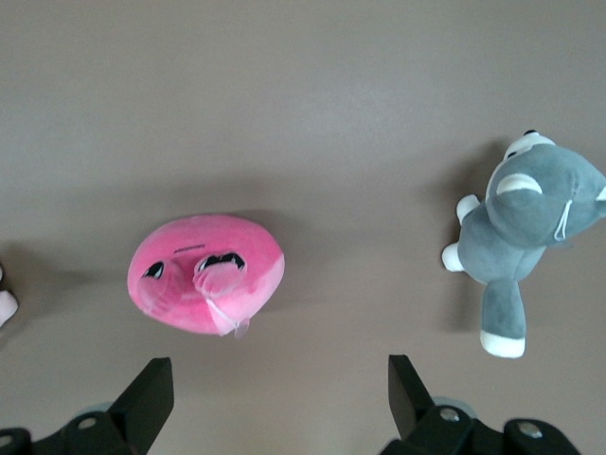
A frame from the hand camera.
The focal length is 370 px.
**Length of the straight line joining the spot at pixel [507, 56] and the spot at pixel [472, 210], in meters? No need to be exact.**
roughly 0.21 meters

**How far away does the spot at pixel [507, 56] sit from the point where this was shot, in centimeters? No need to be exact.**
About 48 centimeters from the camera.

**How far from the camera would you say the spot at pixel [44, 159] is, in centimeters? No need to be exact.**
Looks like 50 centimeters.

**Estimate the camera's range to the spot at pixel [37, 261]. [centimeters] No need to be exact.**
The spot at pixel [37, 261] sits about 53 centimeters away.

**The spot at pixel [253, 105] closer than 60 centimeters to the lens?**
yes

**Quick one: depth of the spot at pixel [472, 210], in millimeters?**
Maybe 491 millimeters.

